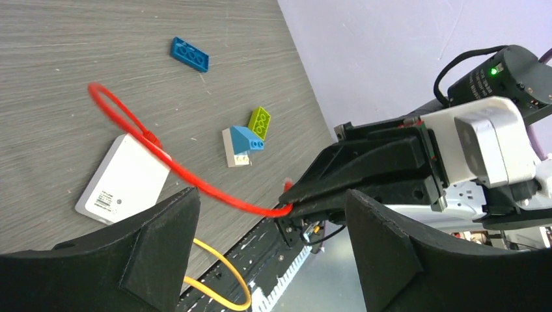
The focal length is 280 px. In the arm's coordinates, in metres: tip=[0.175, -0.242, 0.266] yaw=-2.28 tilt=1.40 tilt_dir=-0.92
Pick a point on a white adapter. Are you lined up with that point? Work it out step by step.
White adapter: at (121, 193)
Where the gripper would land if lowered vertically: (92, 238)
Offset right in the picture ≈ 0.008 m
Offset up in the picture ≈ 0.046 m
Picture right, in the arm's axes = (cos(yaw), sin(yaw)) = (cos(-2.28), sin(-2.28)) = (-0.651, -0.759)
Picture up, in the arm's axes = (-sin(yaw), cos(yaw)) = (0.759, -0.651)
Move = offset right × picture right + offset up × picture up = 0.008 × (-0.651, -0.759) + 0.046 × (0.759, -0.651) = (0.030, -0.036) m
Goal = tip + move = (0.175, -0.242) + (0.030, -0.036) = (0.205, -0.278) m
Length of the move = √(0.030² + (-0.036)²) = 0.047 m
Lined up (within 0.02 m)? 0.047 ≥ 0.02, so no
